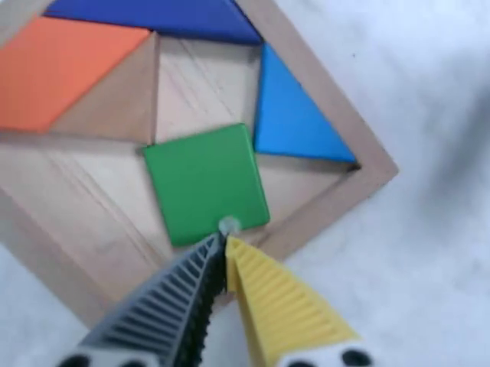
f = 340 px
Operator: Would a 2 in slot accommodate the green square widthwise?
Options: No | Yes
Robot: Yes
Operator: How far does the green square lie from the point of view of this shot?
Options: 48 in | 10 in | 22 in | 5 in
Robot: 5 in
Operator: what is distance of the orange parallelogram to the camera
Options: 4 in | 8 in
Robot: 4 in
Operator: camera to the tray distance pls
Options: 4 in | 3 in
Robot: 4 in
